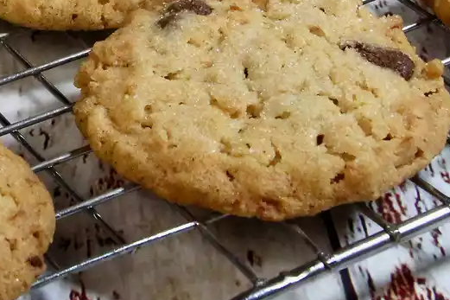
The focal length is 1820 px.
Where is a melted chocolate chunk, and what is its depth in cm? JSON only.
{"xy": [384, 58], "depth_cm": 35.8}
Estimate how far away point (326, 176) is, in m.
0.34
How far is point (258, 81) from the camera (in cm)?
35.3
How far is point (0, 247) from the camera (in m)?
0.32
